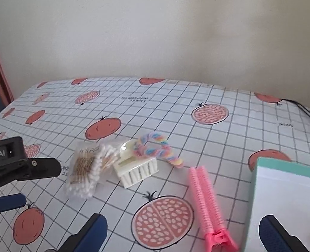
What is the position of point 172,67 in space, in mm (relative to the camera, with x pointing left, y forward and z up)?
(-47, 509, 169)

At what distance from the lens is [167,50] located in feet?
1.602

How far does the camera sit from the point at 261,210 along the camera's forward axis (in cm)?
16.3

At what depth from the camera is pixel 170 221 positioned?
0.588ft

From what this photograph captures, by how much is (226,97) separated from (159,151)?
240 millimetres

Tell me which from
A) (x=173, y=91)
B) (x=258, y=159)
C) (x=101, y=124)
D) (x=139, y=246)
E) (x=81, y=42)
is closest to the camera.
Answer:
(x=139, y=246)

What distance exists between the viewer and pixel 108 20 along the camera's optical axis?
1.673 ft

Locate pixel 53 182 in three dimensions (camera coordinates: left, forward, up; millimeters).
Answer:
(166, 252, -81)

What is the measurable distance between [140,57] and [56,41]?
17.58 inches

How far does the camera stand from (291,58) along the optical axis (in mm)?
328

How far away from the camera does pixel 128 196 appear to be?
0.213 metres

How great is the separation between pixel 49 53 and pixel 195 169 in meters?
0.868

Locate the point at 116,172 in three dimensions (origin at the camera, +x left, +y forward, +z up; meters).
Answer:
(0.046, 0.208, -0.053)

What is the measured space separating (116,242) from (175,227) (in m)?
0.067

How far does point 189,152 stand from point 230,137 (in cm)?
7.3

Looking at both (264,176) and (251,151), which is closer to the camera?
(264,176)

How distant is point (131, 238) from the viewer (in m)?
0.169

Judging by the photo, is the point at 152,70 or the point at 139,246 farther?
the point at 152,70

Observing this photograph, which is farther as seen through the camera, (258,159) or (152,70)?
(152,70)

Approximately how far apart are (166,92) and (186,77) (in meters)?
0.127

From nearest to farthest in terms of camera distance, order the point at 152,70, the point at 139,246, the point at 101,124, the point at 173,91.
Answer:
1. the point at 139,246
2. the point at 101,124
3. the point at 173,91
4. the point at 152,70

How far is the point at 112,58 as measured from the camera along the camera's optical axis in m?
0.588

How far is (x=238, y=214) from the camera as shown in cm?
17.0
